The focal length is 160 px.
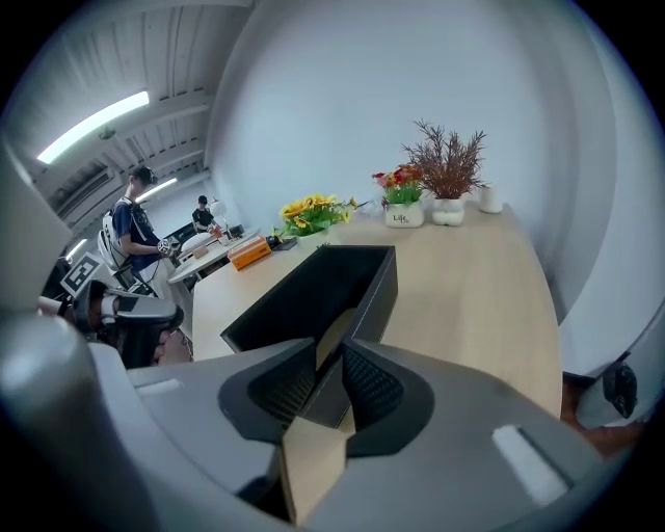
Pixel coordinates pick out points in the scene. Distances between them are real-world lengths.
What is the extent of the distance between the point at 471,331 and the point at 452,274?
0.117m

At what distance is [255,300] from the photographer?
347 mm

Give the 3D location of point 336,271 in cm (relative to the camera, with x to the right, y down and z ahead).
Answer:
(0.5, 1.6, 25.1)

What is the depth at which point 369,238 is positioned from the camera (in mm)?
453

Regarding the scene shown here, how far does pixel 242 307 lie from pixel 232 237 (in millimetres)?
1098

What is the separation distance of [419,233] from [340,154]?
2.409 feet

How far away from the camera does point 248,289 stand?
1.315ft

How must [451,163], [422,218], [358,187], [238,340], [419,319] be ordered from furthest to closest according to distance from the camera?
[358,187] → [422,218] → [451,163] → [419,319] → [238,340]

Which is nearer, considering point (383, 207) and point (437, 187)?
point (437, 187)

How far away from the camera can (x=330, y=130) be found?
0.771 m

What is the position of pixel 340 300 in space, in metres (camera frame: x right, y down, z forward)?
(0.012, 0.065, 0.258)

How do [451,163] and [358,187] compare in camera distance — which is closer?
[451,163]

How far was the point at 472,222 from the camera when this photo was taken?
0.355m

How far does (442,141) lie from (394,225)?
0.868 ft

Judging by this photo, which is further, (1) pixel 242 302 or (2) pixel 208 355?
(1) pixel 242 302

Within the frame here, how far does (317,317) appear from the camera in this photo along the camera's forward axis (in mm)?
229

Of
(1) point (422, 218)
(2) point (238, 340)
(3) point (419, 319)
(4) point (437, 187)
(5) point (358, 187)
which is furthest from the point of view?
(5) point (358, 187)

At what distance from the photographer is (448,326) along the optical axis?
0.168 metres

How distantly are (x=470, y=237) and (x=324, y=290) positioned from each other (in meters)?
0.366

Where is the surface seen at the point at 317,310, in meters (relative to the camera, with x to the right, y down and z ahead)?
(-0.023, 0.073, 0.230)

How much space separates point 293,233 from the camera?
412 millimetres

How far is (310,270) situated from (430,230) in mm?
363

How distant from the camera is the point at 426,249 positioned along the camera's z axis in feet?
1.060
